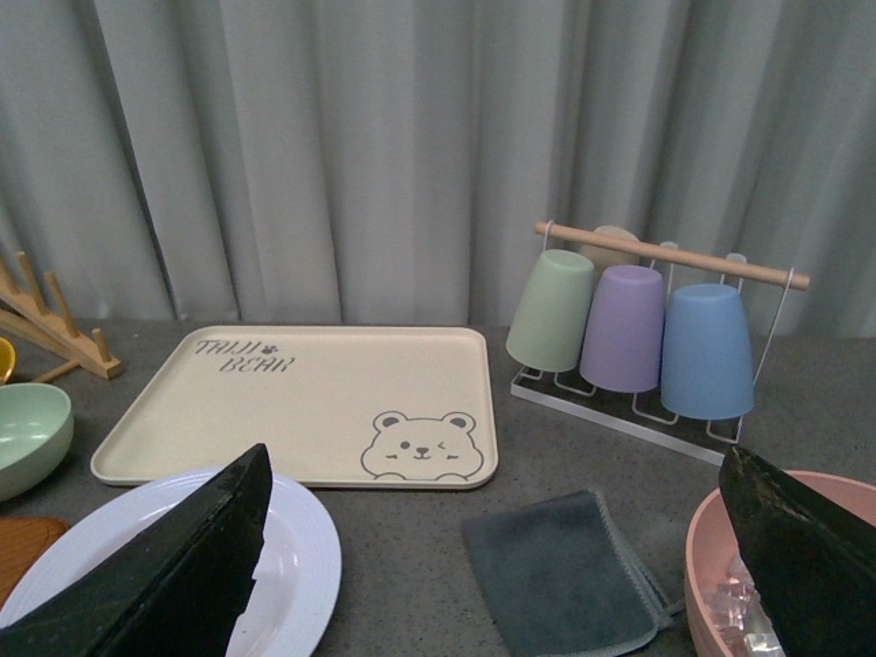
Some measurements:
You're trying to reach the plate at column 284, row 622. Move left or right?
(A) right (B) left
B
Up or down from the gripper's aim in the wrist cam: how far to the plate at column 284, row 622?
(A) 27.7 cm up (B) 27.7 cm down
B
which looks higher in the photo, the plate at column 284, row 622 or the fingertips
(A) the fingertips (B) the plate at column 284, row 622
A
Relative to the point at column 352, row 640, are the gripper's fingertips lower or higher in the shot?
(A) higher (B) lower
A
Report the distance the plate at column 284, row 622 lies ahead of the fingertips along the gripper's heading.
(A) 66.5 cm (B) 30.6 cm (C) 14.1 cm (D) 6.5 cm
C
